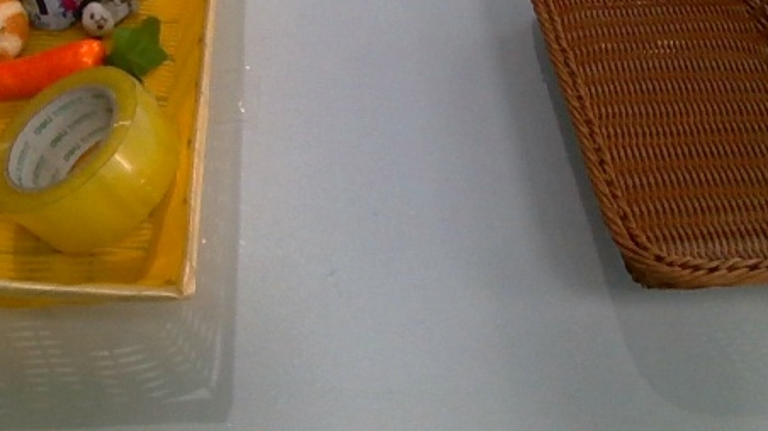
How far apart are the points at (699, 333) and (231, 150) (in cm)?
35.3
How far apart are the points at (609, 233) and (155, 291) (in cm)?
26.5
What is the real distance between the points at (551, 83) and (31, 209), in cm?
34.6
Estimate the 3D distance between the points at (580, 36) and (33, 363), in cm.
47.7
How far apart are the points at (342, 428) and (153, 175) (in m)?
0.189
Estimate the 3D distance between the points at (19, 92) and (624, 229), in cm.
41.9
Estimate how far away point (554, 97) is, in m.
0.459
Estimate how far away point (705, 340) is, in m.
0.427
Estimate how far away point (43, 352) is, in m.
0.409
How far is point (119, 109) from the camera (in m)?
0.405
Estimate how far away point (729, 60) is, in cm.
55.2
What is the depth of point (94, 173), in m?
0.385
